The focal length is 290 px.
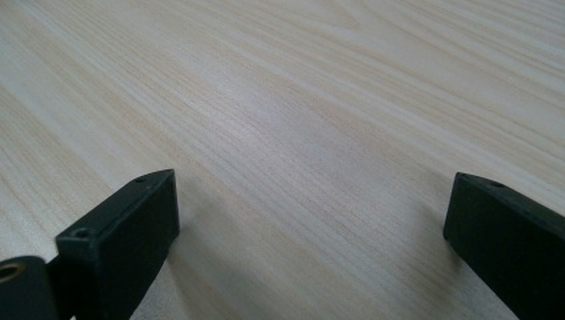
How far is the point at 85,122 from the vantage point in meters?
0.120

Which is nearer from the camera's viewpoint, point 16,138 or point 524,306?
point 524,306

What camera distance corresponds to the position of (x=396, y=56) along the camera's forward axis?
0.137 meters

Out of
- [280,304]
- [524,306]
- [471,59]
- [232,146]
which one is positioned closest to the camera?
[524,306]

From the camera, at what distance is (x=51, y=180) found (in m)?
0.108

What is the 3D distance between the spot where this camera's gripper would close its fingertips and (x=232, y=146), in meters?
0.031

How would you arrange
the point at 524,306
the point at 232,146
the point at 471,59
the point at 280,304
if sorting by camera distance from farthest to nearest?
the point at 471,59
the point at 232,146
the point at 280,304
the point at 524,306

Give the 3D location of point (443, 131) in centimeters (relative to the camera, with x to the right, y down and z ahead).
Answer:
(6.6, -1.2, 11.7)

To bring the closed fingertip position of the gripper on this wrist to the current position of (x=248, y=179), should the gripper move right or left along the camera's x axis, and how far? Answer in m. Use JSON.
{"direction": "left", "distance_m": 0.021}

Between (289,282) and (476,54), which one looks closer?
(289,282)

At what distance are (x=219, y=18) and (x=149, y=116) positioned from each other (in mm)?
67

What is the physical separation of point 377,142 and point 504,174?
0.048m

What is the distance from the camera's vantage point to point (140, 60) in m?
0.136

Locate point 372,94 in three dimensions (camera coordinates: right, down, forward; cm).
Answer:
(3.9, -2.9, 12.6)

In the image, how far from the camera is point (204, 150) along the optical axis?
11.3 cm

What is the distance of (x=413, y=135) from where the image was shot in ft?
0.382

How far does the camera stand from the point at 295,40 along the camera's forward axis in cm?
14.2

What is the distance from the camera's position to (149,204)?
6.6cm

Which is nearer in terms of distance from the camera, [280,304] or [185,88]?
[280,304]

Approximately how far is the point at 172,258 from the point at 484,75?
15.1 cm

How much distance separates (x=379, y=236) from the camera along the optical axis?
98 mm

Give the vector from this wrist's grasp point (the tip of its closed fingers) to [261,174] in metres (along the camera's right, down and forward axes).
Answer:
(-0.016, -0.001, -0.004)

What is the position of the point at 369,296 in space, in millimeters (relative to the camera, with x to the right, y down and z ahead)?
(27, 42, 89)

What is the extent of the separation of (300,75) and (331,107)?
0.072ft

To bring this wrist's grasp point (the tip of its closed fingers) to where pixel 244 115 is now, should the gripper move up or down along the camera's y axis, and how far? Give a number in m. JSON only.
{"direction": "up", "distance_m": 0.025}

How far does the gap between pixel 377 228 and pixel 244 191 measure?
48mm

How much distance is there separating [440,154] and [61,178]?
0.475 feet
